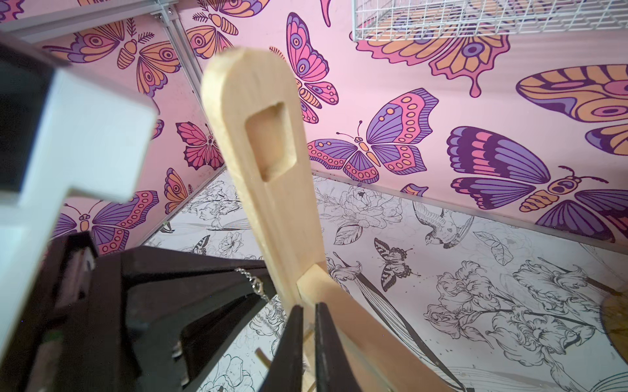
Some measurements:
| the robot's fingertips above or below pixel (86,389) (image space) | above |
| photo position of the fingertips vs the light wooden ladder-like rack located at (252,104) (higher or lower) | lower |
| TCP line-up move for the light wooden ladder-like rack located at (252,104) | left 0.02 metres and up 0.08 metres |
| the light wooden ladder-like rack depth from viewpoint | 0.06 metres |
